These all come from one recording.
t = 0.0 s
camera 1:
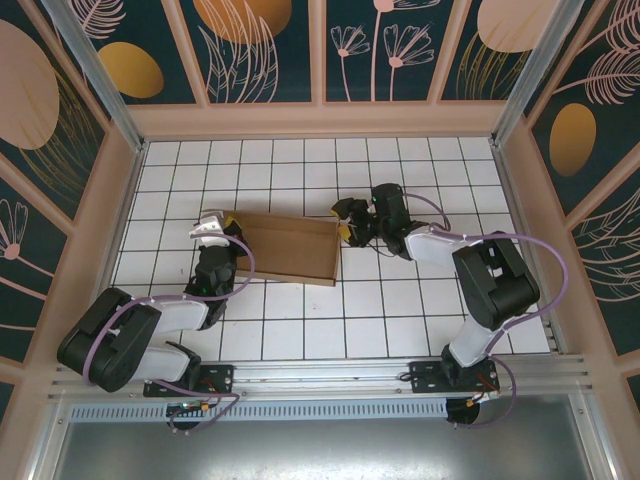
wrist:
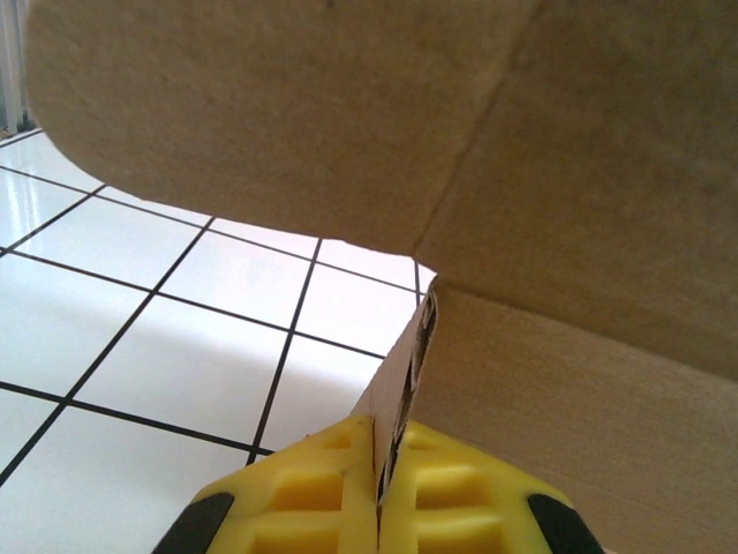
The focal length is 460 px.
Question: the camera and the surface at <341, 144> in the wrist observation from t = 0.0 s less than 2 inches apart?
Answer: no

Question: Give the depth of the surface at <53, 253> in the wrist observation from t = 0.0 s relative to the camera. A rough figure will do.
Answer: 12 inches

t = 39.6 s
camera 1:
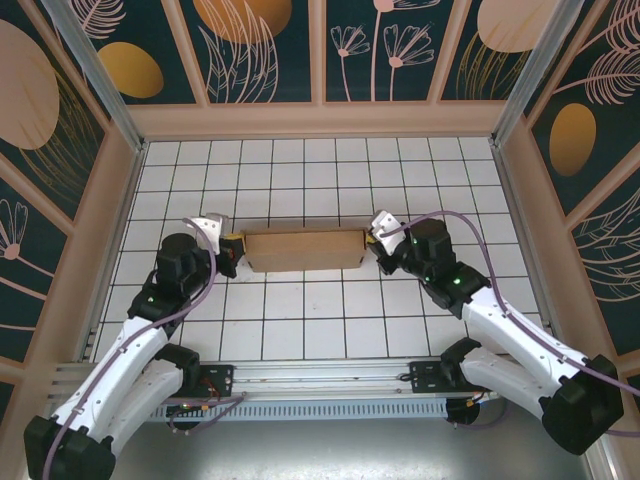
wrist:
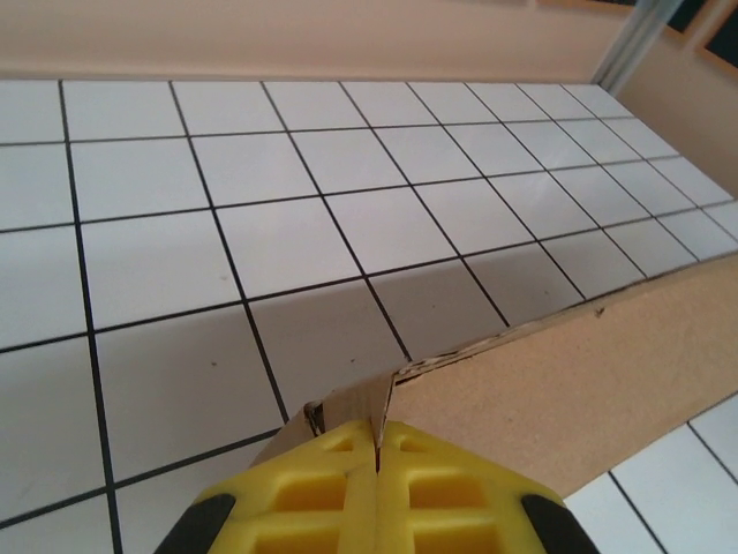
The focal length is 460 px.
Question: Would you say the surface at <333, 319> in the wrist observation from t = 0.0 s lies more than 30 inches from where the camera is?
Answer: no

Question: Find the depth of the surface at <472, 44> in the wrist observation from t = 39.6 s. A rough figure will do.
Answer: 26 inches

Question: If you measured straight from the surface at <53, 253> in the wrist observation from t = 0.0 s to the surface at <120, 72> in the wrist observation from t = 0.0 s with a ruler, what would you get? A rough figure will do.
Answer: 12 inches

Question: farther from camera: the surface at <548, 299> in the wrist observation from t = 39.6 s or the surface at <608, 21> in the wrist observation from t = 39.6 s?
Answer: the surface at <608, 21> in the wrist observation from t = 39.6 s

